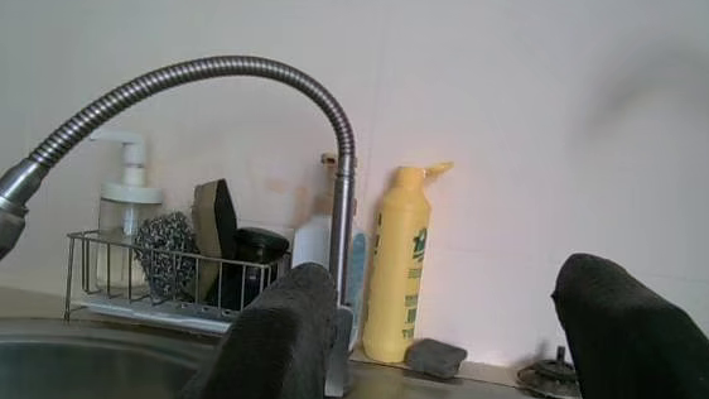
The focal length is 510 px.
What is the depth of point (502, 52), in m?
0.511
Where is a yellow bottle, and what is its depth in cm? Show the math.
Pixel: (405, 263)
Endpoints: (374, 362), (418, 167)
Size in pixels = √((418 − 374)² + (362 − 167)²) = 200 px
Real size ≈ 19.6 cm
Depth = focal length × real size / size in pixels = 510 × 19.6 / 200 = 50.0 cm
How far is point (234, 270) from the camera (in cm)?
48.4
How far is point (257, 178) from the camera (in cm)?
53.4
